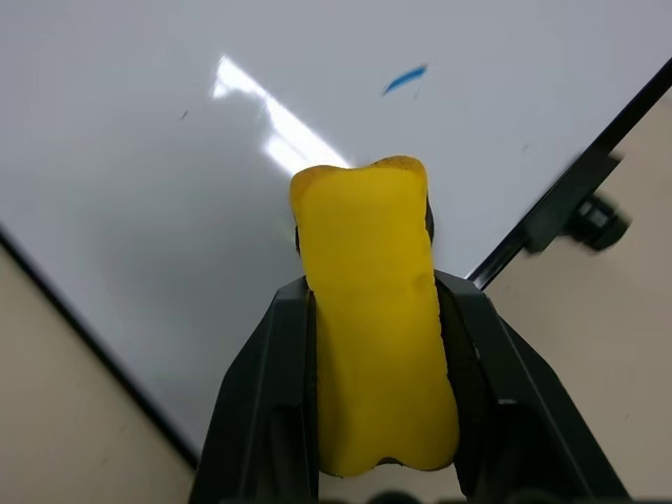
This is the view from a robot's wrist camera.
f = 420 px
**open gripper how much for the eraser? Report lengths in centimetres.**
2.4 centimeters

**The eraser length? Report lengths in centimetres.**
5.8 centimeters

